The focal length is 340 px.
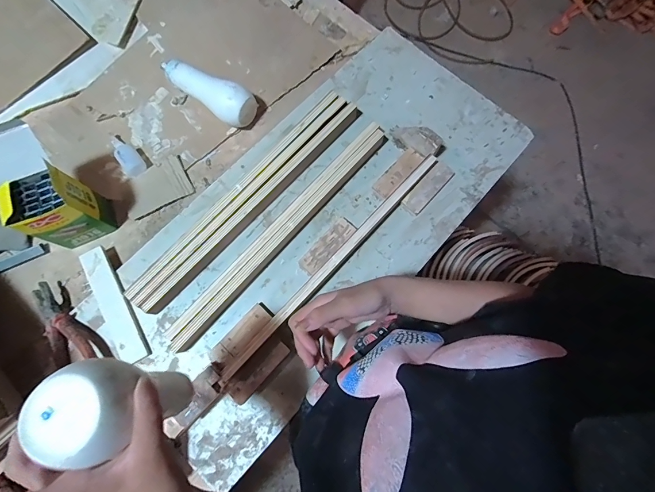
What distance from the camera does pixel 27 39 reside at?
2.130ft

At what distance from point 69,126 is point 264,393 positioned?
58.3cm

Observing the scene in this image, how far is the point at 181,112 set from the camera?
630mm

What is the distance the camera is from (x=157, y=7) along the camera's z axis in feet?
2.191

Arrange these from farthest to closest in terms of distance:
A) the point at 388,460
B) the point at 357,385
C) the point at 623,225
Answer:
1. the point at 623,225
2. the point at 357,385
3. the point at 388,460

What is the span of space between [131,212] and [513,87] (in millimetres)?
1804

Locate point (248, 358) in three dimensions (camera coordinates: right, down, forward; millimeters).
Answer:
(-113, 162, 490)

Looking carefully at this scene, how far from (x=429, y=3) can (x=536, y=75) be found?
2.141 feet

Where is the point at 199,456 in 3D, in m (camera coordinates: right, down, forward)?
(-0.175, 0.288, 0.470)

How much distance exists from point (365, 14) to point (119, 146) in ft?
5.073

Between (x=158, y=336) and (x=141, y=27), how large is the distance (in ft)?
1.926

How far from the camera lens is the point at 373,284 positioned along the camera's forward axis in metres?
0.371

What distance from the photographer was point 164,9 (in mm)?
663

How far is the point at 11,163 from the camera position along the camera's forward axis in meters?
0.457

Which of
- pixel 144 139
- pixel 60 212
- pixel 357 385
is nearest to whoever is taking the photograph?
pixel 357 385

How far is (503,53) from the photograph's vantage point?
1676 mm

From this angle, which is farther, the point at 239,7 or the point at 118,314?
the point at 239,7

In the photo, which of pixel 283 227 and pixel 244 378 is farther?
pixel 283 227

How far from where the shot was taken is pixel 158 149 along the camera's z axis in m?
0.612

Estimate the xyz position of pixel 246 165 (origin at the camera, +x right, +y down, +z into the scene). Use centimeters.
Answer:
(-13.8, -13.7, 58.5)

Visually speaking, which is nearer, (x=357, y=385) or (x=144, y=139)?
(x=357, y=385)

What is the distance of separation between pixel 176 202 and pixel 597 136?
188.2 centimetres

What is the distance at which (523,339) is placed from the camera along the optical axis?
258mm
